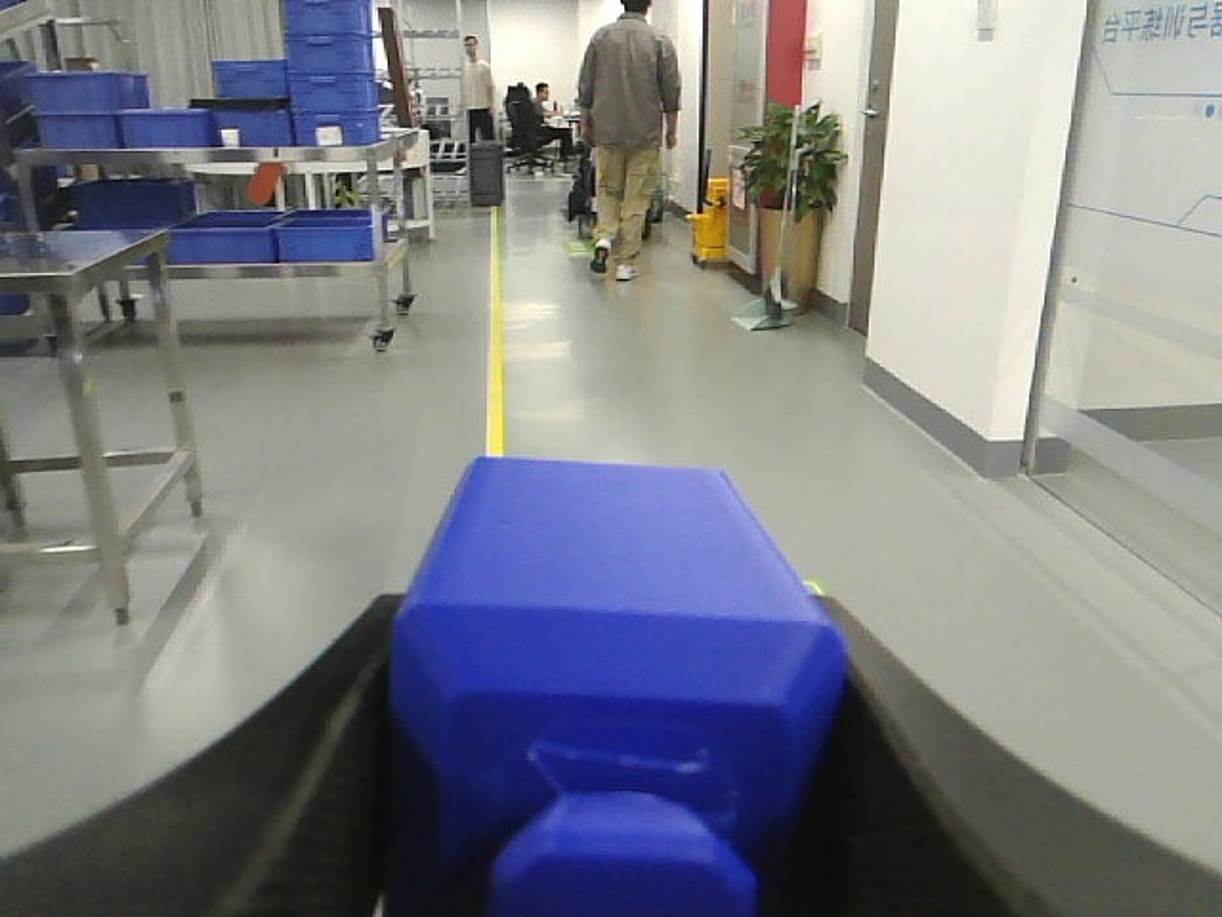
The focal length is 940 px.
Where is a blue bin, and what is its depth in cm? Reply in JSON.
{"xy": [608, 631], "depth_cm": 9.2}
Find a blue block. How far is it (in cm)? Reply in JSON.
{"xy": [604, 854], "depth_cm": 7.7}
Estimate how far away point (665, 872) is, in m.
0.077
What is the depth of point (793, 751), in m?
0.089
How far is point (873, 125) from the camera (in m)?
4.076
